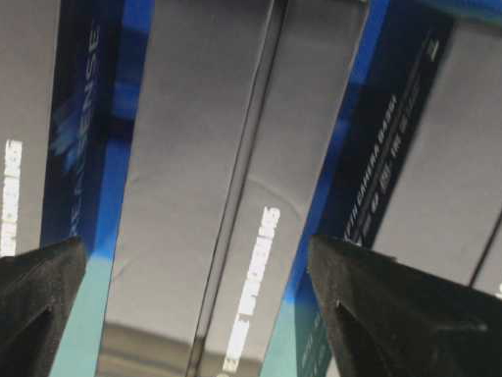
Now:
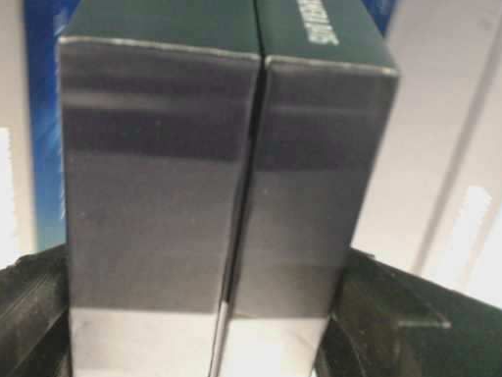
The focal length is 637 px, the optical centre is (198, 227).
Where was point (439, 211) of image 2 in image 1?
[476, 282]
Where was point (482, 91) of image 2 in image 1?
out of view
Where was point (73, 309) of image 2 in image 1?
moved
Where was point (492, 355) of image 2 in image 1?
on the gripper
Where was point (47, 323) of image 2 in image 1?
on the gripper
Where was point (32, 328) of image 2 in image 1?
on the gripper
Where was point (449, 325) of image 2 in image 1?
on the gripper
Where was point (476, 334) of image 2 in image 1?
on the gripper
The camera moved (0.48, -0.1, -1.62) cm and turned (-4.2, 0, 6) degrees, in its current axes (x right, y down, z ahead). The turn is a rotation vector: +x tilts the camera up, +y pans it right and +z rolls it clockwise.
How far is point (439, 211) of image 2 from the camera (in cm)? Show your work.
In image 1: (476, 282)
Lens distortion: small
Corrected for the turn = (476, 282) rotated by (4.2, 0, -6) degrees = (477, 206)
Disparity in x = 477 − 439 = 38 px
Pixels from centre = 477 − 198 = 279 px
Depth = (focal length × move right − pixels from centre × move ahead) ÷ disparity = (637 × 0.48 − 279 × (-1.62)) ÷ 38 = (305.76 − (-451.98)) ÷ 38 = 757.74 ÷ 38 = 19.9 cm
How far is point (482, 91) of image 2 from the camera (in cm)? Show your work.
In image 1: out of view, so can't triangulate
Depth ≈ 18.1 cm
